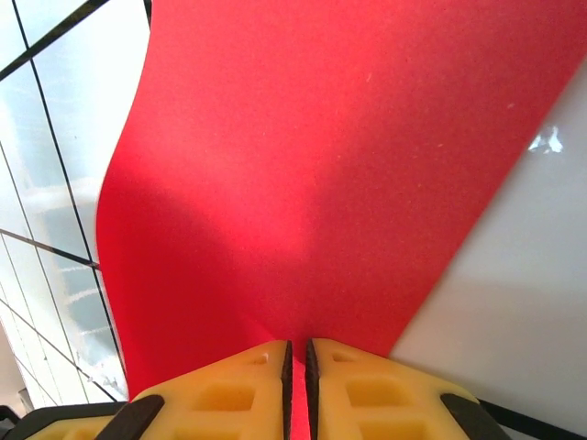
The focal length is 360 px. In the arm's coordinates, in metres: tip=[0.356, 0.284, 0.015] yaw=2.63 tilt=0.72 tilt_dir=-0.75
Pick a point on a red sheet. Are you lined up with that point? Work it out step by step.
Red sheet: pixel (315, 150)
Where the gripper would land if it went straight down: (303, 355)
Gap right in the image ≈ 0.006 m
Gap up in the image ≈ 0.053 m
Image right, in the arm's axes = (cos(yaw), sin(yaw)) = (cos(2.63), sin(2.63)) = (-0.872, 0.490)
Image up, in the arm's axes = (-sin(yaw), cos(yaw)) = (-0.490, -0.872)
Move = gap right × image right + gap up × image up = 0.006 × (-0.872, 0.490) + 0.053 × (-0.490, -0.872) = (-0.031, -0.043) m
Goal = tip + move = (0.356, 0.284) + (-0.031, -0.043) = (0.325, 0.241) m
Distance to move = √((-0.031)² + (-0.043)²) = 0.053 m
Lined up (within 0.02 m)? 0.053 ≥ 0.02, so no
